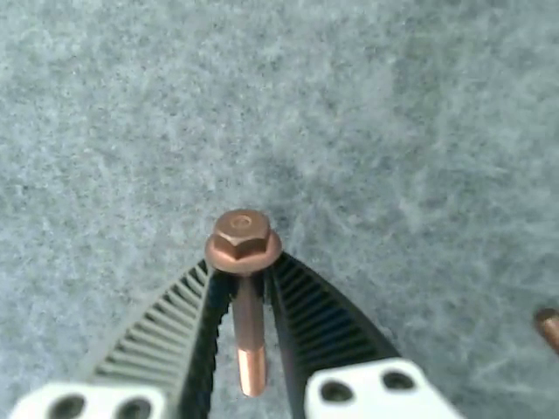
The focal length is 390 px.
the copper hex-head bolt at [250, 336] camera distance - 13 cm
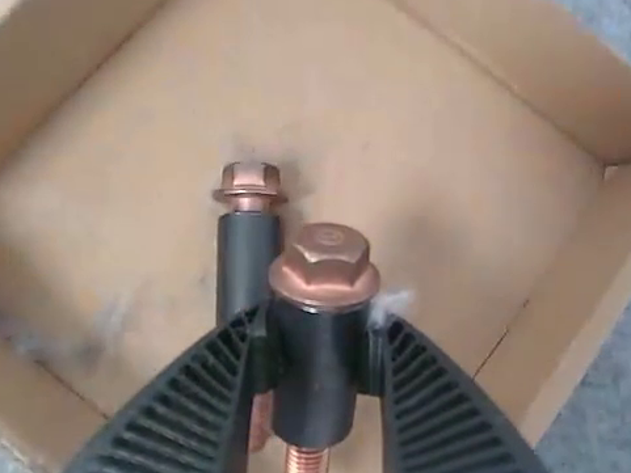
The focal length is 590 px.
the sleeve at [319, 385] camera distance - 12 cm
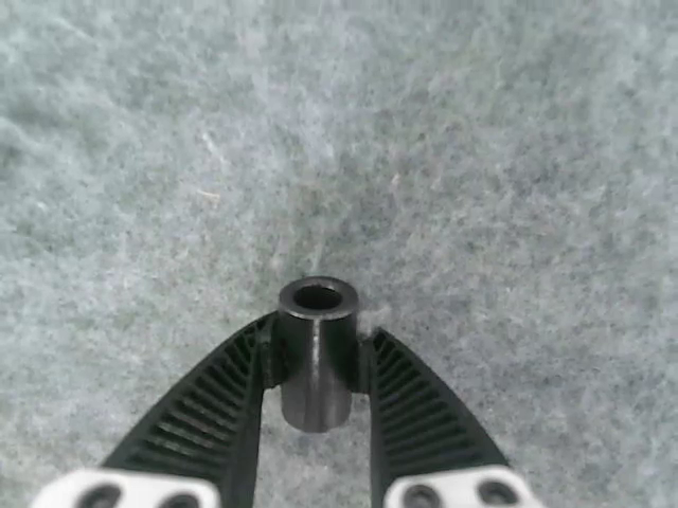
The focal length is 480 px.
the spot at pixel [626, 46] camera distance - 12 cm
